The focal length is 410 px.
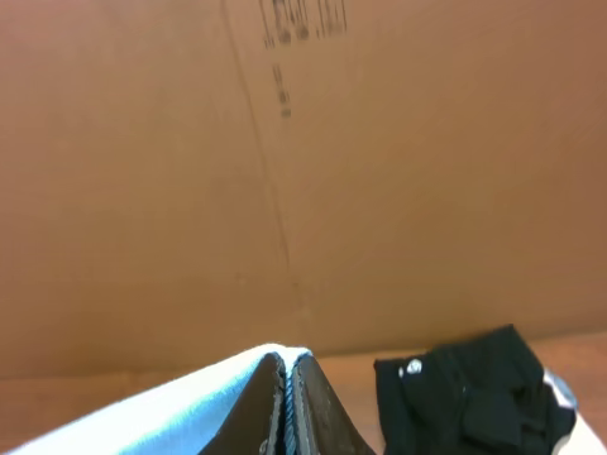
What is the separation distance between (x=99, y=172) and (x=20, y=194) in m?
0.15

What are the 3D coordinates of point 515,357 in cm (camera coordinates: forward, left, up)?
(61.1, -31.0, -19.0)

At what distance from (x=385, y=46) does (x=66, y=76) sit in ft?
1.43

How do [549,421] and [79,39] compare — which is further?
[549,421]

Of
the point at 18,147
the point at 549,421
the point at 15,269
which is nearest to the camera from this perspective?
the point at 549,421

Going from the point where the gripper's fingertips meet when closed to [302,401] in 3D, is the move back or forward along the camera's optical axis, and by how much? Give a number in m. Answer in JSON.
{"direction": "back", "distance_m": 0.026}

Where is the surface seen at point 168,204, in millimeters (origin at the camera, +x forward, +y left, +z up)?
(669, 223, 39)

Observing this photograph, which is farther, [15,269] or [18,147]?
[15,269]

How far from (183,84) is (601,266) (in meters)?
0.75

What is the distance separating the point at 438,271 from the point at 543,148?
261 mm

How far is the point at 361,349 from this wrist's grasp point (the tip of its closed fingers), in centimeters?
81.6

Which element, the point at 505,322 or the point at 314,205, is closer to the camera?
the point at 314,205

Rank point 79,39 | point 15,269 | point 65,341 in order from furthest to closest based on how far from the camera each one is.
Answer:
1. point 65,341
2. point 15,269
3. point 79,39

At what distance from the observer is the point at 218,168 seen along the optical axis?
2.069ft

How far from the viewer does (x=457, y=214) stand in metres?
0.67

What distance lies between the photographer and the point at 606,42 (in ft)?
1.71

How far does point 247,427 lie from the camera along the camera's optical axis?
6.0cm

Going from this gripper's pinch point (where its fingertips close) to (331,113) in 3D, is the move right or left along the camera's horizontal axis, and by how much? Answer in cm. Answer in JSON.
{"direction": "right", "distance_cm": 4.4}

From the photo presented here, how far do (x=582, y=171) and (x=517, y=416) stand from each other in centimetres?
36.6

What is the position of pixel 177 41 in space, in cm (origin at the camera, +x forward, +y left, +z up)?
(52.5, 16.4, 24.3)

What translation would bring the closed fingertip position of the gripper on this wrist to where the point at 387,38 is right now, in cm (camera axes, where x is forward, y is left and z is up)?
(42.8, -11.0, 27.5)

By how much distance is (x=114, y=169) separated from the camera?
0.63m

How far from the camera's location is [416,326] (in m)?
0.83

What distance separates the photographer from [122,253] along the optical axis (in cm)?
73.0

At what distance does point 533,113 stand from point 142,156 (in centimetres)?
56.7

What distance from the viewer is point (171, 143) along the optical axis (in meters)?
0.61

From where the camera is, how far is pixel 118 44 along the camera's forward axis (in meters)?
0.53
